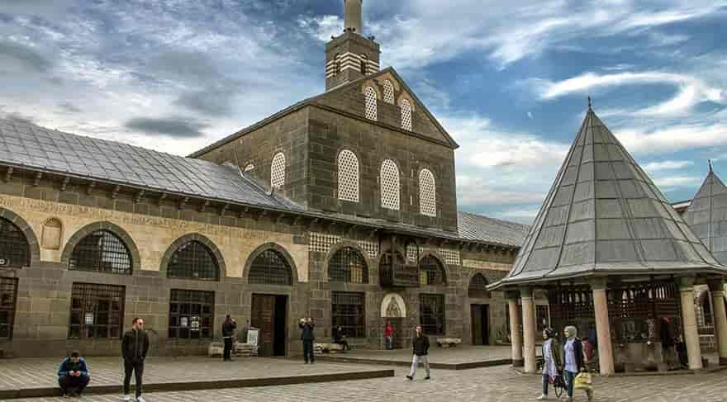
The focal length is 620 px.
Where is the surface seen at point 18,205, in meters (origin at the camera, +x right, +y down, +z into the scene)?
(-10.15, 0.15, 18.19)

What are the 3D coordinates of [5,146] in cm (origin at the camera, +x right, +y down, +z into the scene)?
(-1137, -173, 1961)

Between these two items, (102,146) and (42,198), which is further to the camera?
(102,146)

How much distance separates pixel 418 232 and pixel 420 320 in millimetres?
4147

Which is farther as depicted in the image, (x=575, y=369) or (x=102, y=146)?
(x=102, y=146)

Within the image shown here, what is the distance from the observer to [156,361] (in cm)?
1878

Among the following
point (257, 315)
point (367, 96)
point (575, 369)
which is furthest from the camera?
point (367, 96)

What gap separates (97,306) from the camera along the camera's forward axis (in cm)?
1944

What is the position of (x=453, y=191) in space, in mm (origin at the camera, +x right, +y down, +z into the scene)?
(4701, -477, 32406)

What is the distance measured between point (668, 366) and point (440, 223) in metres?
16.1

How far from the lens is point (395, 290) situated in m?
27.6

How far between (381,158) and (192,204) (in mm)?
10326

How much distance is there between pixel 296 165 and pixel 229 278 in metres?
6.54

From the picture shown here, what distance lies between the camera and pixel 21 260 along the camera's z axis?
18.1m

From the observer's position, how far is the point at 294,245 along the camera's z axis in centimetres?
2447

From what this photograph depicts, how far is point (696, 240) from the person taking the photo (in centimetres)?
1622

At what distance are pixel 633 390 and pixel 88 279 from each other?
15531 mm

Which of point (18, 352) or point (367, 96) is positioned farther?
point (367, 96)

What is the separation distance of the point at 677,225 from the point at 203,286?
15054 millimetres

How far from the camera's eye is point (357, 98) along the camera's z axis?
28.9m

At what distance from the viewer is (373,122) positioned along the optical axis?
29.2 metres

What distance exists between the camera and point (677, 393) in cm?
1177

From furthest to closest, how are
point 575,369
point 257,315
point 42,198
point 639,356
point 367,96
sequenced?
point 367,96
point 257,315
point 42,198
point 639,356
point 575,369
